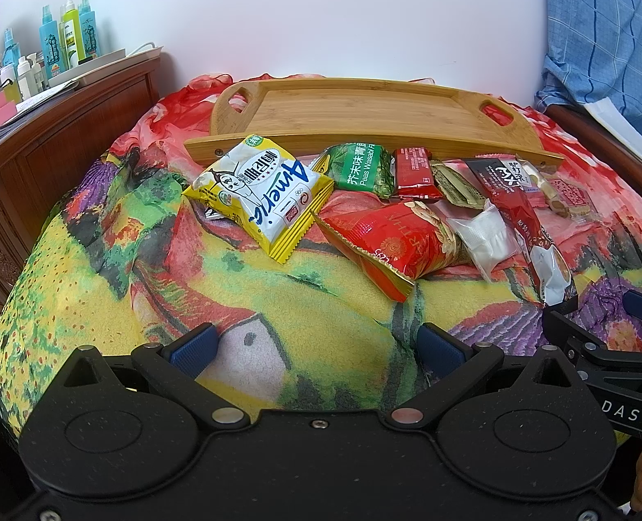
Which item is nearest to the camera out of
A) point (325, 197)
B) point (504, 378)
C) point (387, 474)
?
point (387, 474)

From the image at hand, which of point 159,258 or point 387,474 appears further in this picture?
point 159,258

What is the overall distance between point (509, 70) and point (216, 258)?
83.1 cm

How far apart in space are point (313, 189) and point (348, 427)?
0.539ft

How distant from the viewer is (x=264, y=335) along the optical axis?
0.151 metres

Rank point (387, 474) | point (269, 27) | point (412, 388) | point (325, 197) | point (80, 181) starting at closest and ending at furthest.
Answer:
point (387, 474)
point (412, 388)
point (325, 197)
point (80, 181)
point (269, 27)

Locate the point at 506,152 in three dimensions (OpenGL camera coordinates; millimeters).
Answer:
(179, 102, -242)

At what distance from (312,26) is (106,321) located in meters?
0.681

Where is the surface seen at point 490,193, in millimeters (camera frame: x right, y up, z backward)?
(128, 50, -203)

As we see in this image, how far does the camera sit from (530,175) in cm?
22.4

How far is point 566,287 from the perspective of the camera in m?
0.155

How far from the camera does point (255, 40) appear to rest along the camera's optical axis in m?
0.548

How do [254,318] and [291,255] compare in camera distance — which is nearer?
[254,318]

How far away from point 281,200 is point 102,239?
15.1cm

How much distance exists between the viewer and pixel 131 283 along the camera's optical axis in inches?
6.36

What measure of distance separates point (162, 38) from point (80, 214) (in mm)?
571

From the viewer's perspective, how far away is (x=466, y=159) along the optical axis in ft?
0.757

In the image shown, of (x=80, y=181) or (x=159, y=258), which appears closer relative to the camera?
(x=159, y=258)

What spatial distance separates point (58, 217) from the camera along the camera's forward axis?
242 millimetres

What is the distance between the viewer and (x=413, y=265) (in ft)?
0.457

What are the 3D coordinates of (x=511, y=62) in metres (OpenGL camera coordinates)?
(0.491, 0.505, -0.546)

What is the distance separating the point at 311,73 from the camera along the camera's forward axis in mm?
612

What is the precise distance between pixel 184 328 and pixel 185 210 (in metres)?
0.098
